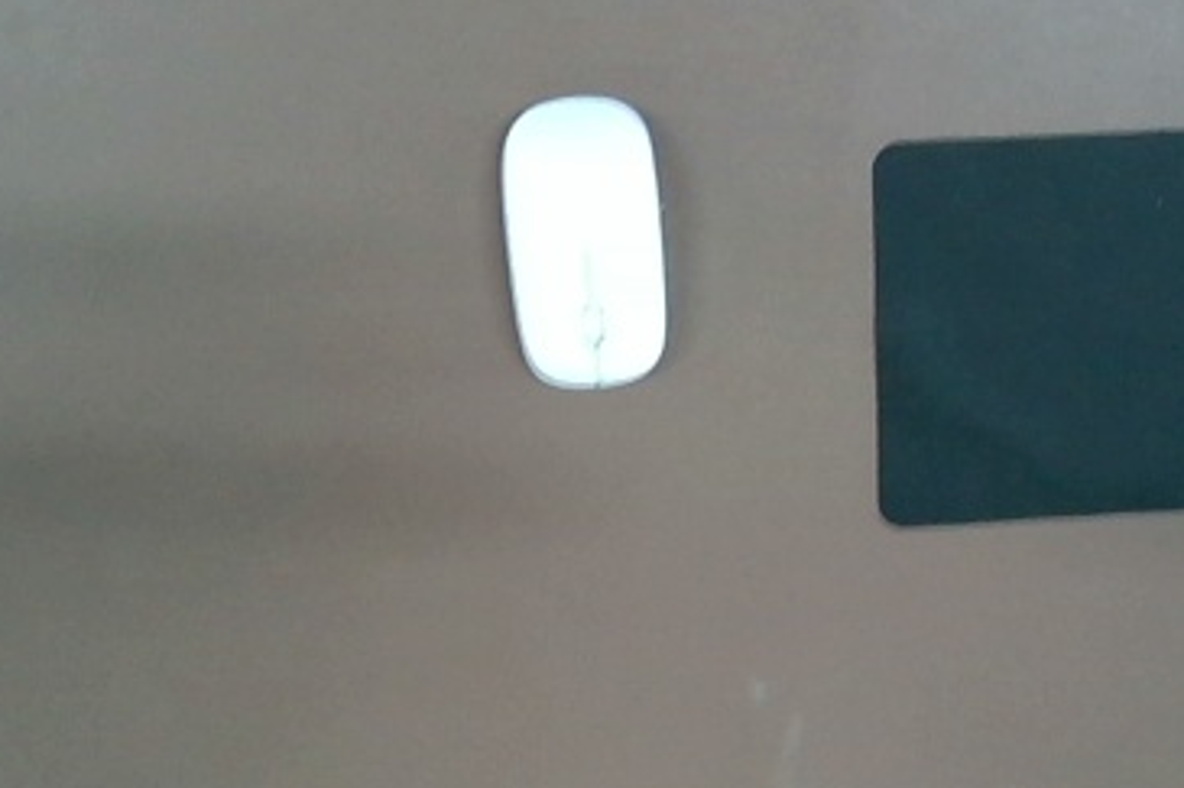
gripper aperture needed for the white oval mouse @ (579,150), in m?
0.060 meters
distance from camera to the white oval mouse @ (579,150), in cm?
48.5 centimeters
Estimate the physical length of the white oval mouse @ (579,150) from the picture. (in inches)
4.5 inches
